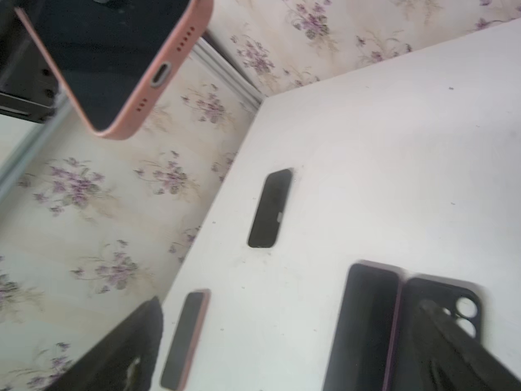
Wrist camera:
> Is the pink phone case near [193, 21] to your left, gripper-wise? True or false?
True.
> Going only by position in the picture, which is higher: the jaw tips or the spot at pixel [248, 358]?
The jaw tips.
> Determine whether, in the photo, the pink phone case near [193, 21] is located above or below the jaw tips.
Above.
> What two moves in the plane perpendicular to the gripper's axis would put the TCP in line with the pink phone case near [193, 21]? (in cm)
left 3.2 and up 8.2
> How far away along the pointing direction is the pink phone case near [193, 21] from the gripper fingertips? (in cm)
5.4
